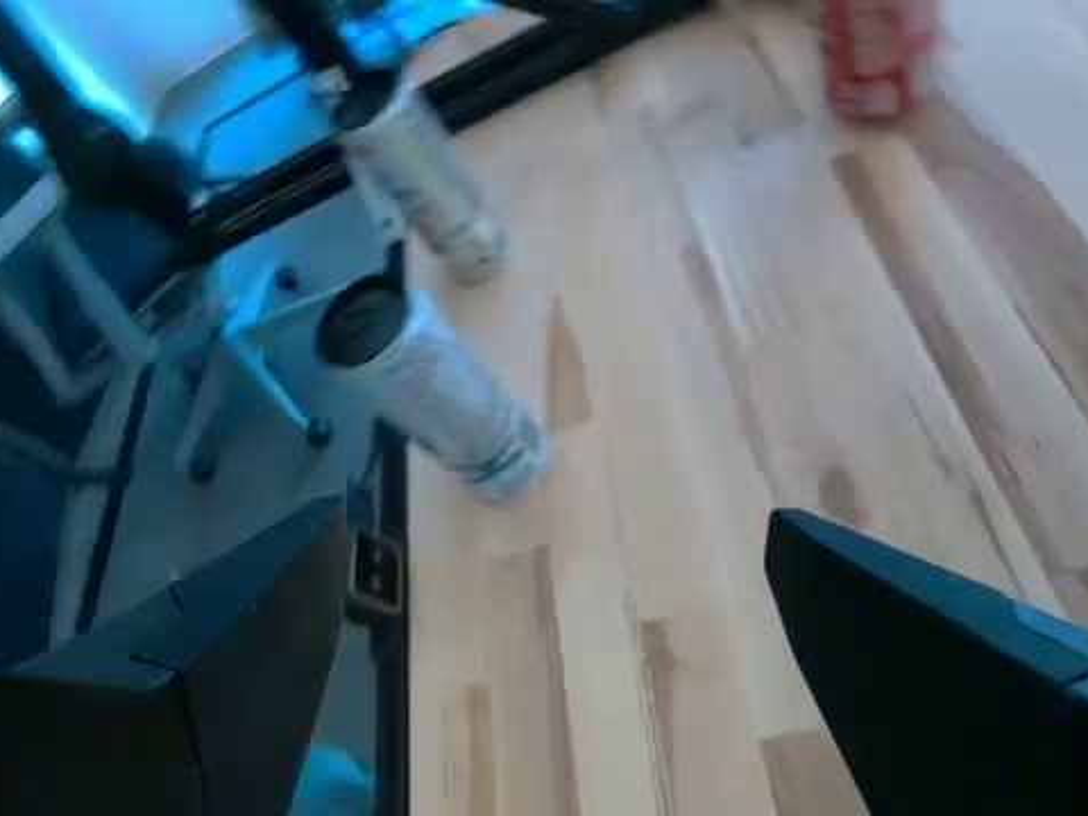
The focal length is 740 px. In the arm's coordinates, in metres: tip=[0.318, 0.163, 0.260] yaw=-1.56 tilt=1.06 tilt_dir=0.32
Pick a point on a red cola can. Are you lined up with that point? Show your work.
Red cola can: pixel (882, 53)
Going straight down, the gripper lands at: (845, 793)
Error right in the image ~ 0.125 m
Error up in the image ~ 0.373 m
Image right, in the arm's axes = (cos(yaw), sin(yaw)) = (cos(-1.56), sin(-1.56)) = (0.011, -1.000)
Image up, in the arm's axes = (-sin(yaw), cos(yaw)) = (1.000, 0.011)
Move = error right * image right + error up * image up = 0.125 * (0.011, -1.000) + 0.373 * (1.000, 0.011) = (0.374, -0.121) m
Target = tip + move = (0.318, 0.163) + (0.374, -0.121) = (0.692, 0.042) m
Length of the move = sqrt(0.374**2 + (-0.121)**2) = 0.393 m
Lined up (within 0.02 m)? 0.393 >= 0.02, so no
